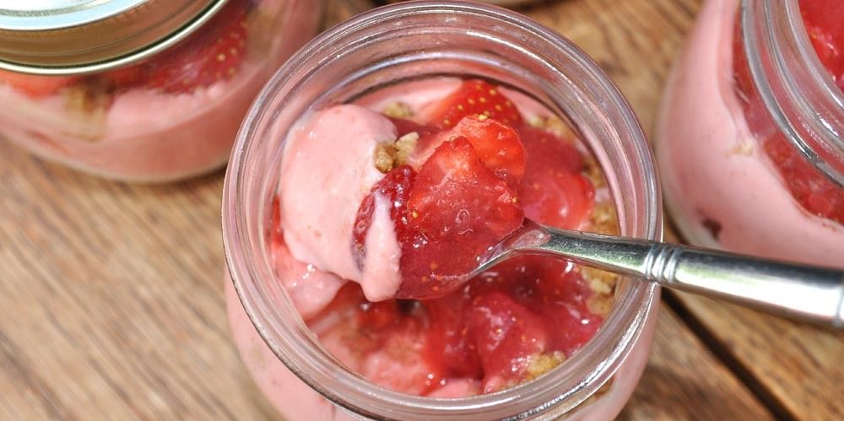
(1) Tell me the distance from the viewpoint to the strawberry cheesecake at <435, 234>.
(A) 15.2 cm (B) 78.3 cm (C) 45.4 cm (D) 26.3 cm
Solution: D
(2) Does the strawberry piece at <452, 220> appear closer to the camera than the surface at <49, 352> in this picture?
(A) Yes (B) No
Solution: A
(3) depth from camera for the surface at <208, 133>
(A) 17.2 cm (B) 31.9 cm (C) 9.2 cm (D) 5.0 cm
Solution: B
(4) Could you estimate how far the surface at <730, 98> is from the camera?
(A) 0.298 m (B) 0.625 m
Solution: A
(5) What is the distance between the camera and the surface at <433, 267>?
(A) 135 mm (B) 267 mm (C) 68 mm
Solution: B
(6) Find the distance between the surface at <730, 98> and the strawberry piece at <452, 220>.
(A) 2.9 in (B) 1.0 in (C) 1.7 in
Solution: A
